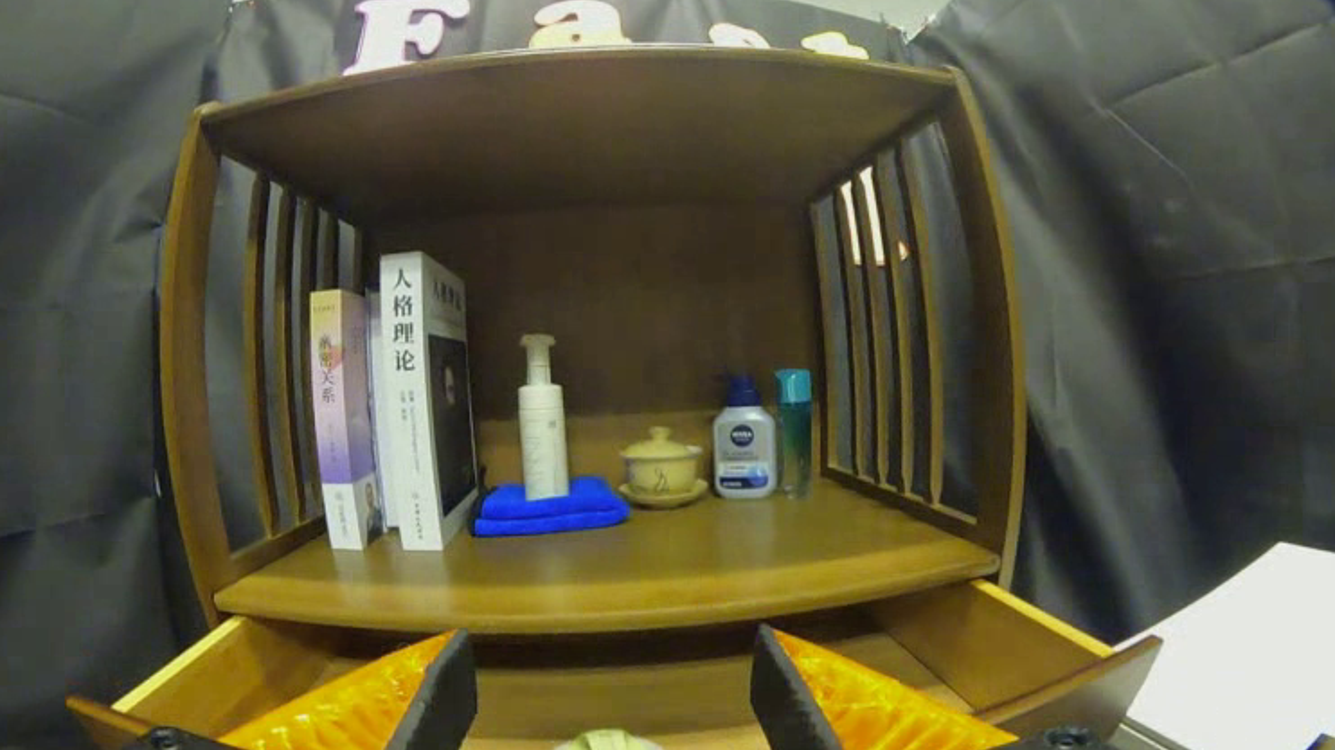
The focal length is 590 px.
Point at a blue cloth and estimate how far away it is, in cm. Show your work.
Location: (511, 515)
Opposite edges: (477, 514), (622, 498)
Size in the image = sqrt((622 - 477)^2 + (514 - 498)^2) = 146 px
Physical size ≈ 12.7 cm
Distance = focal length * physical size / size in the image = 590 * 12.7 / 146 = 51.3 cm
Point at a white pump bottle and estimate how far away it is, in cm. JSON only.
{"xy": [535, 398], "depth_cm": 55.1}
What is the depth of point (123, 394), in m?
0.641
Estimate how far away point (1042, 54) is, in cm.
79.9
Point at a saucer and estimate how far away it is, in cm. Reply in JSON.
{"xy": [639, 497], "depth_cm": 55.3}
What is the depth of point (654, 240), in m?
0.654
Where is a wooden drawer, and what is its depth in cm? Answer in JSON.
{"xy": [959, 641], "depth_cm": 32.5}
